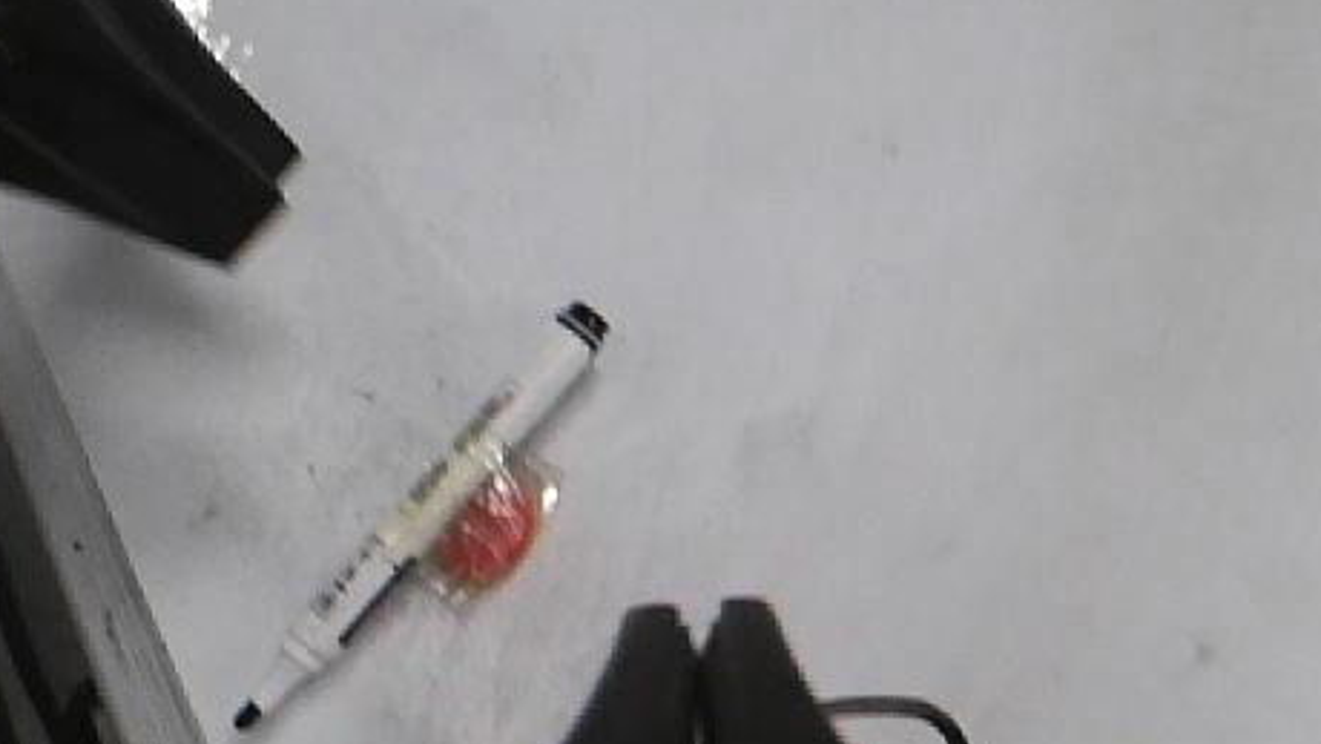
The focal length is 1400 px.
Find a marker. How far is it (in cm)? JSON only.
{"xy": [521, 406], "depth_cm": 37.5}
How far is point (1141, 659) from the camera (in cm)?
31.0
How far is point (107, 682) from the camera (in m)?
0.383
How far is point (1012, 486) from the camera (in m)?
0.339
